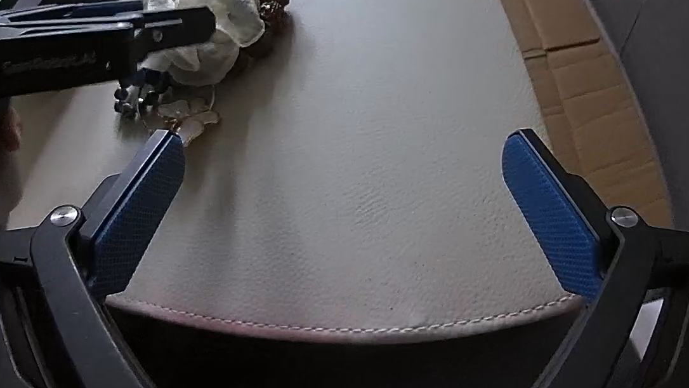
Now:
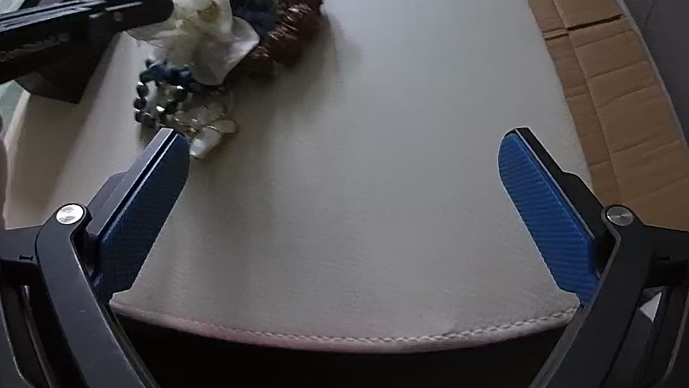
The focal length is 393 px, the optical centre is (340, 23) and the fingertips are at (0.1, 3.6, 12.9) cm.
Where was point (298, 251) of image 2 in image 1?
[272, 242]
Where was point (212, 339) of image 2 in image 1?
[181, 326]
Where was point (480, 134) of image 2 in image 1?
[457, 138]
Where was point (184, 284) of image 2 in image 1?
[158, 272]
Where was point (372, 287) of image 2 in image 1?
[344, 278]
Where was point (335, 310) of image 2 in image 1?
[307, 301]
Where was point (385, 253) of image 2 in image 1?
[358, 246]
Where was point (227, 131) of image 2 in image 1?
[210, 122]
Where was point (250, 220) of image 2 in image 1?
[226, 211]
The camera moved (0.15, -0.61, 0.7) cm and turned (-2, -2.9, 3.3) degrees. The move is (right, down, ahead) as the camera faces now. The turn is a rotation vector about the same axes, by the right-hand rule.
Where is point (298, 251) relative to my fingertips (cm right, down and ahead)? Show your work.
Same point in image 1: (272, 242)
Lens distortion: too large to triangulate
Depth by eye ≈ 14.0 cm
Right of the camera ≈ -1.7 cm
Down from the camera ≈ 9.3 cm
Offset = (right, down, depth) - fingertips = (-1.7, 9.3, 14.0) - (0.1, 3.6, 12.9) = (-1.8, 5.7, 1.1) cm
Is that point where the fingertips would close? no
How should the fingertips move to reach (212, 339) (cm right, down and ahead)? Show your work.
Same point in image 1: (181, 326)
Lens distortion: too large to triangulate
Depth by eye ≈ 12.1 cm
Right of the camera ≈ -5.5 cm
Down from the camera ≈ 13.6 cm
Offset = (right, down, depth) - fingertips = (-5.5, 13.6, 12.1) - (0.1, 3.6, 12.9) = (-5.6, 10.0, -0.8) cm
Is that point where the fingertips would close? no
